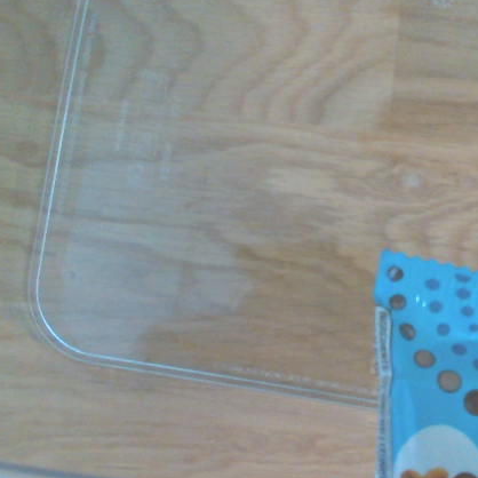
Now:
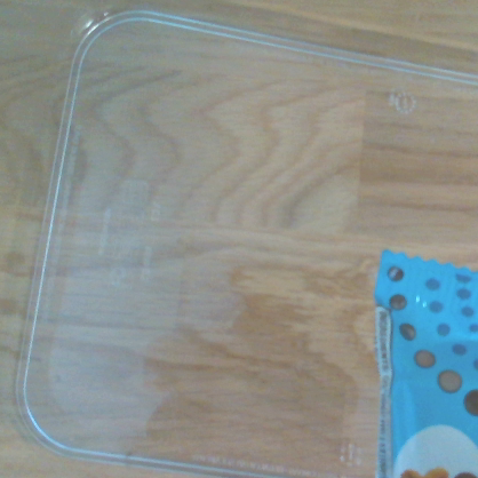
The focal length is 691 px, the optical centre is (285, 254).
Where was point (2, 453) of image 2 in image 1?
[12, 353]
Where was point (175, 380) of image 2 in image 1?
[196, 281]
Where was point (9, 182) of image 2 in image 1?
[23, 67]
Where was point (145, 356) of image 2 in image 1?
[164, 255]
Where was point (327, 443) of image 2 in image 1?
[356, 351]
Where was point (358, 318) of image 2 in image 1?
[390, 221]
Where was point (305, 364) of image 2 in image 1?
[334, 268]
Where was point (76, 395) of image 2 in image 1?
[90, 293]
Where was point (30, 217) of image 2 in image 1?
[44, 105]
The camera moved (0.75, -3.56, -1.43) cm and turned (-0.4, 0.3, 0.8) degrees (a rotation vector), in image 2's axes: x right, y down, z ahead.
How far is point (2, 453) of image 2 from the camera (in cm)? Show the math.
Same point in image 1: (12, 353)
Lens distortion: small
Corrected for the turn = (12, 353) rotated by (0.4, -0.3, -0.8) degrees = (9, 352)
Disparity in y = 352 - 453 = -101 px
Pixels from centre = 352 - 254 = 98 px
Depth = (focal length · move down - pixels from centre · move ahead) / disparity = (691 · (-3.56) - 98 · (-1.43)) / (-101) = (-2459.96 - (-140.14)) / (-101) = -2319.82 / (-101) = 23.0 cm
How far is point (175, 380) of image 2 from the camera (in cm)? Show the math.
Same point in image 1: (196, 281)
Lens distortion: small
Corrected for the turn = (196, 281) rotated by (0.4, -0.3, -0.8) degrees = (193, 277)
Disparity in y = 277 - 380 = -103 px
Pixels from centre = 277 - 254 = 23 px
Depth = (focal length · move down - pixels from centre · move ahead) / disparity = (691 · (-3.56) - 23 · (-1.43)) / (-103) = (-2459.96 - (-32.89)) / (-103) = -2427.07 / (-103) = 23.6 cm
